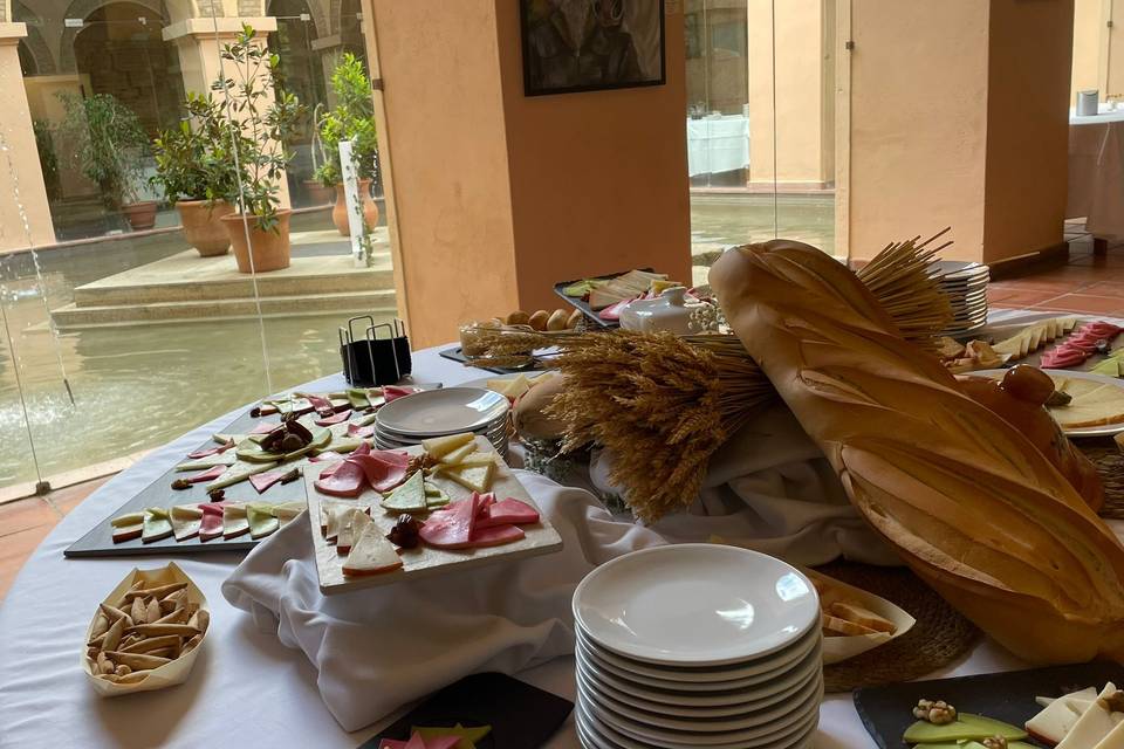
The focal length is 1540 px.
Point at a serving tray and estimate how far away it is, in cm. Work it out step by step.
Location: (426, 554)
Opposite edges: (314, 549), (548, 521)
Apparent span = √((548 - 314)² + (549 - 521)²) = 236 px
Actual span ≈ 23.0 cm
Distance from the camera = focal length × actual span / apparent span = 1540 × 23.0 / 236 = 150.1 cm
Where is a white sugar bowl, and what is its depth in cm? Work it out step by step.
Location: (664, 314)
Opposite edges: (621, 315), (708, 306)
Apparent span = √((708 - 621)² + (315 - 306)²) = 87 px
Actual span ≈ 12.2 cm
Distance from the camera = focal length × actual span / apparent span = 1540 × 12.2 / 87 = 216.0 cm
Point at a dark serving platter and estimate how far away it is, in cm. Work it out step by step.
Location: (584, 303)
Opposite edges: (567, 301), (655, 272)
Apparent span = √((655 - 567)² + (301 - 272)²) = 93 px
Actual span ≈ 15.7 cm
Distance from the camera = focal length × actual span / apparent span = 1540 × 15.7 / 93 = 260.0 cm
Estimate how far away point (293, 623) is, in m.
1.55
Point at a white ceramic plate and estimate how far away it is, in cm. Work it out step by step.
Location: (693, 603)
Opposite edges: (574, 603), (816, 606)
Apparent span = √((816 - 574)² + (606 - 603)²) = 242 px
Actual span ≈ 21.5 cm
Distance from the camera = focal length × actual span / apparent span = 1540 × 21.5 / 242 = 136.8 cm
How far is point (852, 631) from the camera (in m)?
1.50
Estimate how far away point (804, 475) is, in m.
1.74
